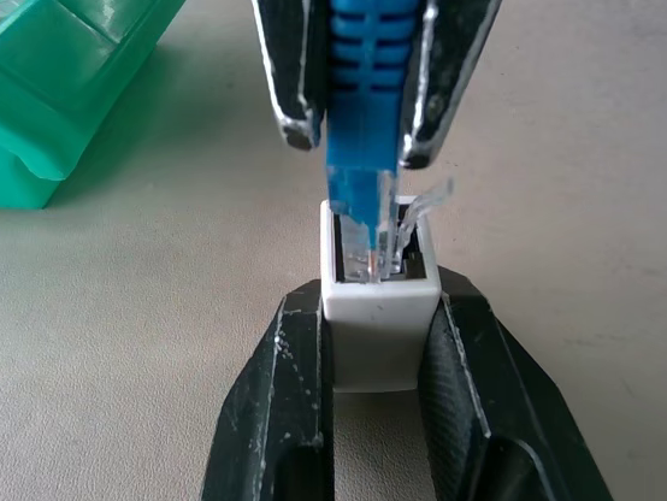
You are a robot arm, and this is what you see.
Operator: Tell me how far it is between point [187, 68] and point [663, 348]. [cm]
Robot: roughly 17 centimeters
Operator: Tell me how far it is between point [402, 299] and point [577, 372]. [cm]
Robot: roughly 4 centimeters
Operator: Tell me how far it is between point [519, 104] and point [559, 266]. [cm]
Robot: roughly 6 centimeters
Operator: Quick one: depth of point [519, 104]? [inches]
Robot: roughly 6 inches
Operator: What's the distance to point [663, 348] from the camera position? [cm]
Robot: roughly 9 centimeters
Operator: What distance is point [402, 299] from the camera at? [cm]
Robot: roughly 7 centimeters
